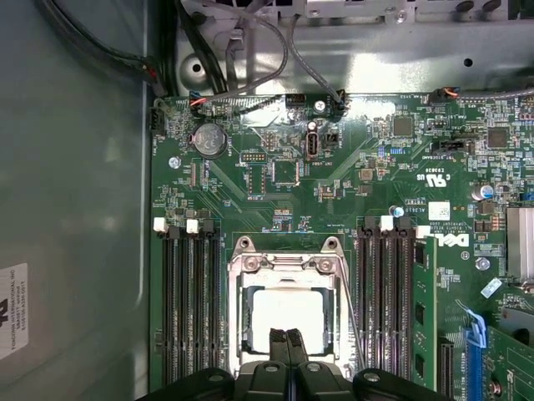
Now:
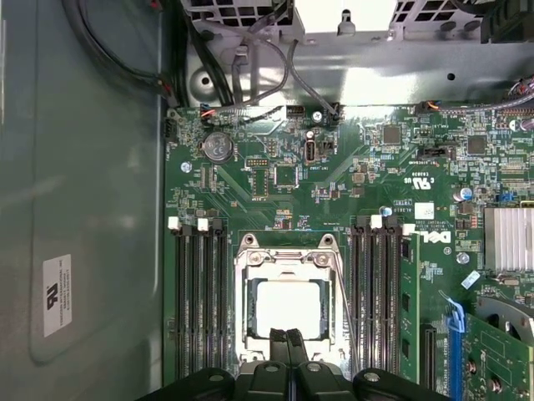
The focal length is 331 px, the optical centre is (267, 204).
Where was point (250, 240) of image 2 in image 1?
[246, 243]
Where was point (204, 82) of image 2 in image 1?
[195, 69]
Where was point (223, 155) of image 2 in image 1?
[215, 149]
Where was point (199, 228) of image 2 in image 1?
[188, 230]
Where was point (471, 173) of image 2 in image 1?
[492, 169]
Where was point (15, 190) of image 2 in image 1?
out of view
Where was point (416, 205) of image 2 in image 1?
[430, 204]
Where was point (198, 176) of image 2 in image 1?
[188, 173]
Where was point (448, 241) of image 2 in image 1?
[466, 244]
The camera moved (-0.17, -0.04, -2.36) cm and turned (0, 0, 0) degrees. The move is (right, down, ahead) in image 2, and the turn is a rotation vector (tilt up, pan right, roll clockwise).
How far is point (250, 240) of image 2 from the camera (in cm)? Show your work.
Match in image 1: (246, 243)
Lens distortion: small
Corrected for the turn = (246, 243) rotated by (0, 0, 0) degrees = (246, 243)
Shift in x = 246 - 250 = -4 px, too small to triangulate
Depth ≈ 23.6 cm
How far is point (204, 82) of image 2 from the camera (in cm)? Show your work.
Match in image 1: (195, 69)
Lens distortion: small
Corrected for the turn = (195, 69) rotated by (0, 0, 0) degrees = (195, 69)
Shift in y = 69 - 82 = -13 px
Pixels from centre = 69 - 204 = -135 px
Depth = (focal length × move down - pixels from centre × move ahead) / shift = (331 × (-0.04) - (-135) × (-2.36)) / (-13) = (-13.24 - 318.6) / (-13) = -331.84 / (-13) = 25.5 cm
